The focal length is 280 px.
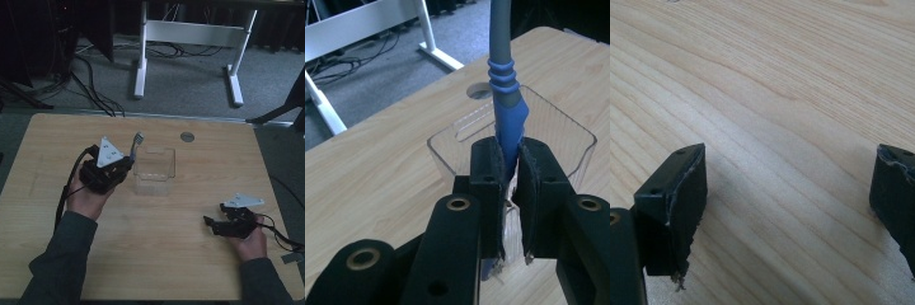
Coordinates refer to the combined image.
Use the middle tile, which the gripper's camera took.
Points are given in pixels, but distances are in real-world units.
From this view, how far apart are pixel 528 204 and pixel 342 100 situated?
1.71 meters

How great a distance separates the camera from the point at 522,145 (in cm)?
9.7

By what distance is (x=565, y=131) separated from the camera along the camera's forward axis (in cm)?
23.8

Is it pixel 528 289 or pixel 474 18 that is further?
pixel 474 18

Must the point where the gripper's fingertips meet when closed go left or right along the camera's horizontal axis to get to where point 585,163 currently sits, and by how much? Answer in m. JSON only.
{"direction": "right", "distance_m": 0.087}

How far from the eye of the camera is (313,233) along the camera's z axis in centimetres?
32.7

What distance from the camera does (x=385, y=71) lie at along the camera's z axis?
1.78 metres

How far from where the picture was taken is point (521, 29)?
1.43 meters

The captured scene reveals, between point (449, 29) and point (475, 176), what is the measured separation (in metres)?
2.18

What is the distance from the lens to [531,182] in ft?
0.26

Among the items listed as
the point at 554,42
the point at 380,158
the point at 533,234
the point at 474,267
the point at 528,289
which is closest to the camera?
the point at 474,267

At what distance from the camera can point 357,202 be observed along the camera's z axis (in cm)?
34.6

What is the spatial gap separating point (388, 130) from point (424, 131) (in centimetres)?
5.7

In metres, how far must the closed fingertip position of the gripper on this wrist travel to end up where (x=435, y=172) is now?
0.25

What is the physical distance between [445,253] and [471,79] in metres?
0.46

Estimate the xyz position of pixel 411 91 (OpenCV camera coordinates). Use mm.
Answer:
(-256, -340, 1583)

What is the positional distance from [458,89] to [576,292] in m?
0.43

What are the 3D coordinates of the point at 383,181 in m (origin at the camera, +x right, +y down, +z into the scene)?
(-0.094, 0.037, 0.361)

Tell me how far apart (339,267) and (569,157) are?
0.23 metres

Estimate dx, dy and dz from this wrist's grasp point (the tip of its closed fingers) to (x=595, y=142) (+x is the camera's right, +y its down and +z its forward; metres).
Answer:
(0.089, -0.015, 0.096)

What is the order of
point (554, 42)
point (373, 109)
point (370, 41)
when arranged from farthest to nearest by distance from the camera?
point (370, 41) > point (373, 109) > point (554, 42)

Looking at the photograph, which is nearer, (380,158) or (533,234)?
(533,234)

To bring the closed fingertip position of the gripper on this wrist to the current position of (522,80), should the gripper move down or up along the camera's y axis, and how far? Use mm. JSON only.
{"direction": "up", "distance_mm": 129}

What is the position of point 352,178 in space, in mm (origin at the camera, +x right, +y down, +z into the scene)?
(-136, 34, 374)

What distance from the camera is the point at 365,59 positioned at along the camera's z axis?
1.94m

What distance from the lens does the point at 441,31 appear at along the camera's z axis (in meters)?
2.06

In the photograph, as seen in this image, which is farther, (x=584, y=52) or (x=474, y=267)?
(x=584, y=52)
